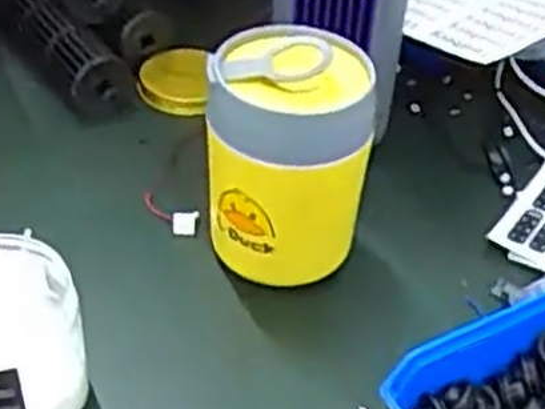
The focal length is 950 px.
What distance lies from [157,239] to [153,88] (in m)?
0.166

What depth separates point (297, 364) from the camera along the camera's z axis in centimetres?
54.7

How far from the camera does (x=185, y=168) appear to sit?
645 millimetres

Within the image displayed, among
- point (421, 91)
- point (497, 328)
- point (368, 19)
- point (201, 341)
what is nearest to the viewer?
point (497, 328)

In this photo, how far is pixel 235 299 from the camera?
1.904 ft

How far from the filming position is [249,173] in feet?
1.723

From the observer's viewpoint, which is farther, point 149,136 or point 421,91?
point 421,91

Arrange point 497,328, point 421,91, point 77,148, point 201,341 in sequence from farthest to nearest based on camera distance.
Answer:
point 421,91, point 77,148, point 201,341, point 497,328

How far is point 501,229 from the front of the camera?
0.615 metres

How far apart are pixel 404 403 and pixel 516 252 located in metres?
0.189

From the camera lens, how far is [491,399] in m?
0.474

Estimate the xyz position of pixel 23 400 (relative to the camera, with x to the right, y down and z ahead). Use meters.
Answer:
(-0.119, 0.094, 0.453)

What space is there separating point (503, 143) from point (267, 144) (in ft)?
0.859

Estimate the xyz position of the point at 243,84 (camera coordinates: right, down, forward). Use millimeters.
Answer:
(-16, -65, 524)

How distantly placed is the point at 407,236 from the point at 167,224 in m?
0.155

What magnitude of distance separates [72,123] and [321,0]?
0.699 ft

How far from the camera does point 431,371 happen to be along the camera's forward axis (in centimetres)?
46.2

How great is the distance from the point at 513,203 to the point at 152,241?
9.71 inches

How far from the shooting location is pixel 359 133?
0.519 metres

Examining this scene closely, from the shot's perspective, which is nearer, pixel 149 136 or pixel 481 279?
pixel 481 279

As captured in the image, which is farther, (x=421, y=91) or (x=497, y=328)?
(x=421, y=91)

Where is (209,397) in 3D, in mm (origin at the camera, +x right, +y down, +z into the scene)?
(-35, 109, 530)

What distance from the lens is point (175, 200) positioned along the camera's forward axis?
61.7cm
